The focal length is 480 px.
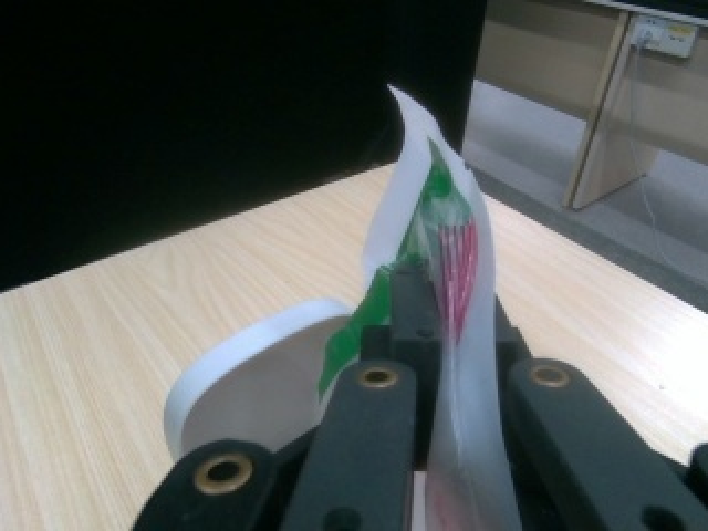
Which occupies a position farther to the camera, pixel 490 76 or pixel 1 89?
pixel 490 76

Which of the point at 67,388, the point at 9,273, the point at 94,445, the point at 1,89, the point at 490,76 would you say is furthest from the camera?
the point at 490,76

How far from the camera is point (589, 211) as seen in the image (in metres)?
1.772

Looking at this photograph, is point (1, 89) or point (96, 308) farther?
point (1, 89)

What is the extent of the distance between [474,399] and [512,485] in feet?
0.043

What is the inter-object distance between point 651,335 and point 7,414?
0.487 m

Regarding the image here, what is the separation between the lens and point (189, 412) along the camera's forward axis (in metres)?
0.134

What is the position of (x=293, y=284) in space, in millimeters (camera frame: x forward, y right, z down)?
(437, -54, 17)

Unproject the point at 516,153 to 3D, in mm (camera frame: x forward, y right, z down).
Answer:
(2141, 741, -509)

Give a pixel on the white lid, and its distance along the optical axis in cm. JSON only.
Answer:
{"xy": [253, 388], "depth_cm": 14.8}

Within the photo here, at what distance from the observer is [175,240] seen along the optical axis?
1.607ft

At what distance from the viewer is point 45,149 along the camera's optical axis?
0.748 m

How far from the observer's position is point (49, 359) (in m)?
0.372

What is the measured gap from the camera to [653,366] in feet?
1.190

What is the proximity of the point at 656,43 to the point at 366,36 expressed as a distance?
2.967ft

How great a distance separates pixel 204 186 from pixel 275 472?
37.33 inches

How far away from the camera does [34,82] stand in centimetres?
70.2

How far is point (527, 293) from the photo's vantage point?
430 millimetres
